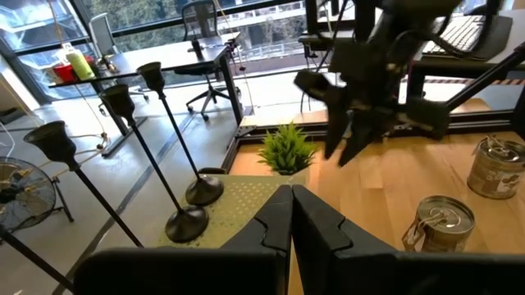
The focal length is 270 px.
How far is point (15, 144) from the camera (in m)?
3.444
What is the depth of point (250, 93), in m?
3.229
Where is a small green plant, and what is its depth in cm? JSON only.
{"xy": [287, 152], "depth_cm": 55.3}
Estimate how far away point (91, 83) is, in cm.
229.9
